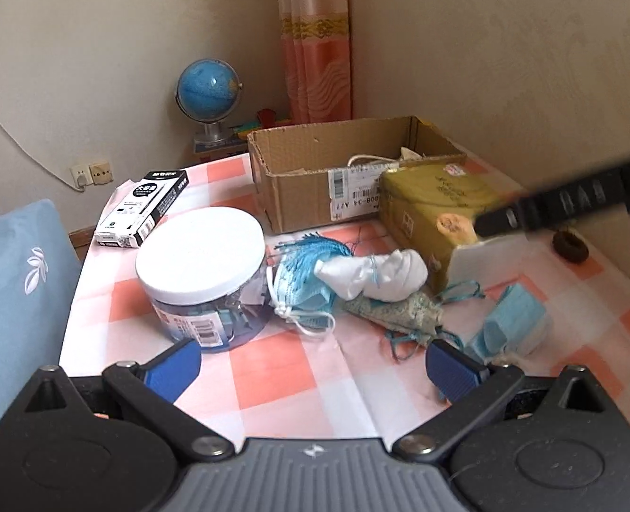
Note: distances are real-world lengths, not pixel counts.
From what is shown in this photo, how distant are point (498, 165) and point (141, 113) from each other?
116.3 centimetres

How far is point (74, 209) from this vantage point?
3.930 ft

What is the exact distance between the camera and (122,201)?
0.413 meters

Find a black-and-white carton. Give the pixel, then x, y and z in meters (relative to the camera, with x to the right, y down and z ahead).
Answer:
[143,209], at (-0.210, -0.058, 0.393)

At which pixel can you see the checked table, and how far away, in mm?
(280, 381), 233 mm

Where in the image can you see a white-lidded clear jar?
(204, 272)

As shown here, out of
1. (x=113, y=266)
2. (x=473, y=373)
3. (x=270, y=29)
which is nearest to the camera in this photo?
(x=473, y=373)

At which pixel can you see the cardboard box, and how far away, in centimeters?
(313, 183), 32.8 centimeters

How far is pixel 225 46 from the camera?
41.72 inches

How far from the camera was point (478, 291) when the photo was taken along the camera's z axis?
270 millimetres

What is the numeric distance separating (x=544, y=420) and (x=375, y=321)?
0.205m

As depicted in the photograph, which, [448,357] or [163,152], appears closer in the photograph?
[448,357]

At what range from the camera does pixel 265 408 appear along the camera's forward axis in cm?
21.7

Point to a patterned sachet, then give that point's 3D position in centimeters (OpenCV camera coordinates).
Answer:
(393, 312), at (5.8, 4.2, 25.4)

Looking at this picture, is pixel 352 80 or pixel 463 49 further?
pixel 352 80

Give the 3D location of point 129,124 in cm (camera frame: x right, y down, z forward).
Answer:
(-68.2, -48.4, 110.0)

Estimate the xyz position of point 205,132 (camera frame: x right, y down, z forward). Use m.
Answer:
(-0.390, -0.439, 1.159)

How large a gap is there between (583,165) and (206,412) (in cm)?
46.5

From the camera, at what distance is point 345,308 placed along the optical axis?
0.277 meters

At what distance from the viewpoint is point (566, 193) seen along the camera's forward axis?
0.116m

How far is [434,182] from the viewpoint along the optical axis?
12.37 inches

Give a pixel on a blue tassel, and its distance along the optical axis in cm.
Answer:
(303, 279), 27.0 cm

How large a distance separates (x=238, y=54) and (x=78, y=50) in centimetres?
59.6
